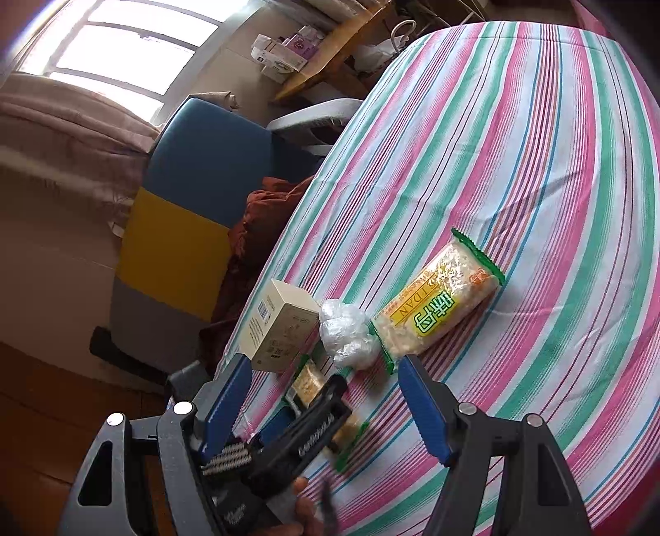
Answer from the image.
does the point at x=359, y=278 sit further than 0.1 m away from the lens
yep

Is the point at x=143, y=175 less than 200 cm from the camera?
yep

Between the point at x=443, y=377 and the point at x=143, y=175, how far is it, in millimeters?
approximately 1128 mm

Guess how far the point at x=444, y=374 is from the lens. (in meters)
approximately 0.160 m

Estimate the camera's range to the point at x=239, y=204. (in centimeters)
approximately 80.4 cm

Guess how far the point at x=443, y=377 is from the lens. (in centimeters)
approximately 15.9 cm

